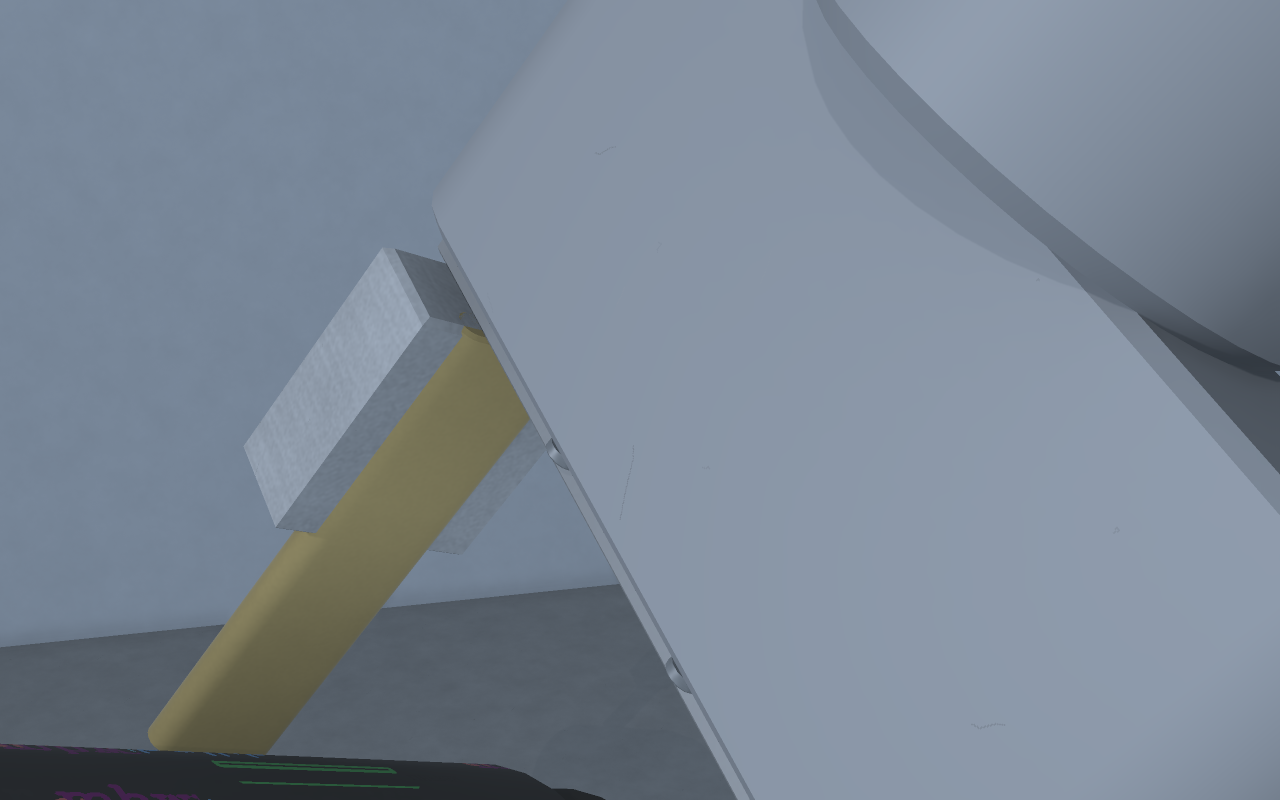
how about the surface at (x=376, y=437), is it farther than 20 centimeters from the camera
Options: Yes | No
Yes
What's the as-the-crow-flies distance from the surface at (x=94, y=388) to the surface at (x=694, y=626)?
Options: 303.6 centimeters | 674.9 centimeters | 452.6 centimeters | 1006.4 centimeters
303.6 centimeters
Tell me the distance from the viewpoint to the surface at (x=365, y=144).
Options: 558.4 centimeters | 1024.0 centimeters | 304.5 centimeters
304.5 centimeters
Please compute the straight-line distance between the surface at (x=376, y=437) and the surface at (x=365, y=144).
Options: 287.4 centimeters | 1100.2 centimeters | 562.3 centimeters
287.4 centimeters
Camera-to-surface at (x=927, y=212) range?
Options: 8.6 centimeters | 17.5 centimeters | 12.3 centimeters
17.5 centimeters
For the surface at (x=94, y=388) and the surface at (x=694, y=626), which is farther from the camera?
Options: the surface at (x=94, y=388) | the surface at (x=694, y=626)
the surface at (x=94, y=388)
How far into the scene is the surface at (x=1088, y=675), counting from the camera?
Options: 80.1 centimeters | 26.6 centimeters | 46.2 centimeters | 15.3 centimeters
15.3 centimeters
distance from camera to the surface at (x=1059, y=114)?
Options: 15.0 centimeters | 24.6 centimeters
15.0 centimeters
